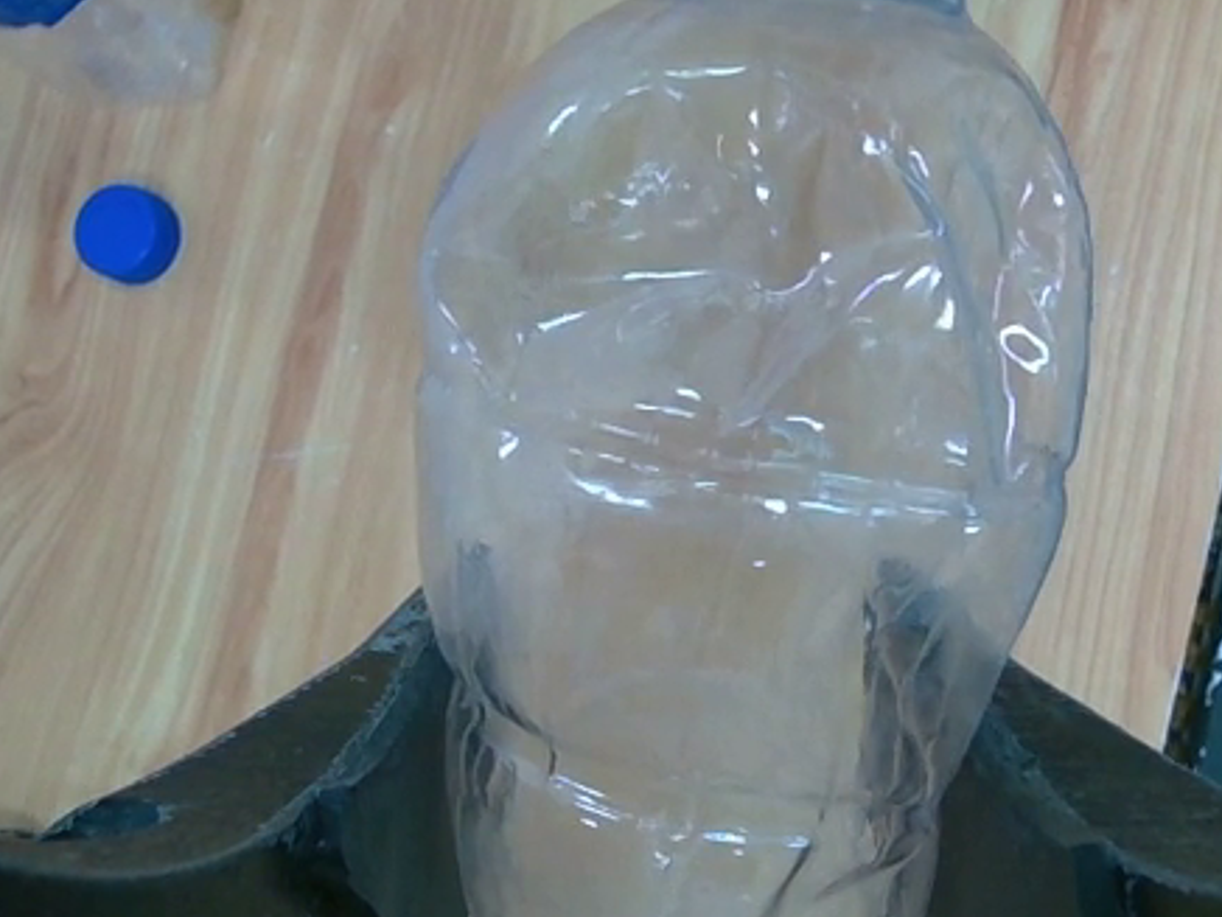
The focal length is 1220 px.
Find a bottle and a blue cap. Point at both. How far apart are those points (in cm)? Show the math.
Bottle: pixel (758, 259), depth ~ 8.6 cm
Blue cap: pixel (124, 231), depth ~ 37.1 cm
Offset across the image ~ 18.8 cm
Depth offset = 37.1 - 8.6 = 28.5 cm
Straight-line distance = sqrt(offset across the image**2 + depth offset**2) = sqrt(18.8**2 + 28.5**2) = 34.1 cm
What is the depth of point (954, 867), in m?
0.095
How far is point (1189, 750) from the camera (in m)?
0.315
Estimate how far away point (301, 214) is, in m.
0.374
